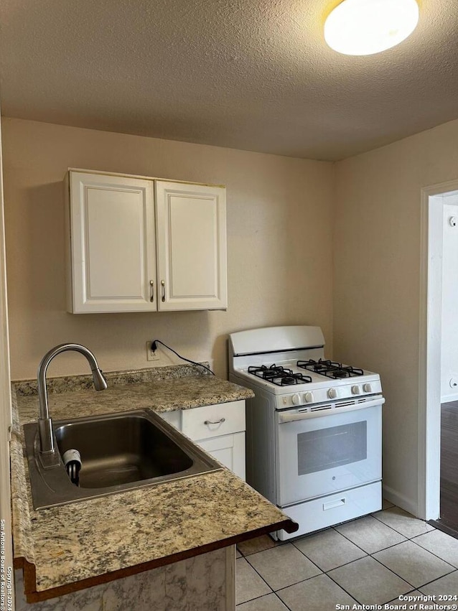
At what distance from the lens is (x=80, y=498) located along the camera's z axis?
4.02 ft

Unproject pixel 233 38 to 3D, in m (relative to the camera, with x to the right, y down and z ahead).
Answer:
(0.02, -0.98, 1.61)

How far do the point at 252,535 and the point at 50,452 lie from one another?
818mm

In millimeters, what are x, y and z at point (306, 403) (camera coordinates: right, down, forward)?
(437, 553, 2502)

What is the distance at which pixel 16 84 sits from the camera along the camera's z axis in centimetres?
195

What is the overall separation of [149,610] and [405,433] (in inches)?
87.2

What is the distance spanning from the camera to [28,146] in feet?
7.89

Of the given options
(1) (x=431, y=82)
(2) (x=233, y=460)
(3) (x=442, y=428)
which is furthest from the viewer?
(3) (x=442, y=428)

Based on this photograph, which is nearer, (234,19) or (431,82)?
(234,19)

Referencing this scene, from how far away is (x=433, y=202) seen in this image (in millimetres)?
2654

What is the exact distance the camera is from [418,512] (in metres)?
2.74

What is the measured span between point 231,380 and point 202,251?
0.94m

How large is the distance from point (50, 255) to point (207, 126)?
116 cm

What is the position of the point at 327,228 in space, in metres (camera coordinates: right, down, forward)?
(0.76, -0.60, 3.42)

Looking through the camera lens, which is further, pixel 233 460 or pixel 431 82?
pixel 233 460

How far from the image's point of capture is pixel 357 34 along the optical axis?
57.2 inches

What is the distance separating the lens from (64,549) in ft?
3.25

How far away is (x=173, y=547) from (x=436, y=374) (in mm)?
2226

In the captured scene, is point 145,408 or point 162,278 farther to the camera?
point 162,278

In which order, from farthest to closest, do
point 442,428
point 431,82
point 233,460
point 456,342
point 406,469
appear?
1. point 456,342
2. point 442,428
3. point 406,469
4. point 233,460
5. point 431,82

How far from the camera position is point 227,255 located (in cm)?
302

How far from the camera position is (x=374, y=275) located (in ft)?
10.0

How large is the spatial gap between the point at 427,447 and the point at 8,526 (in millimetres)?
2718
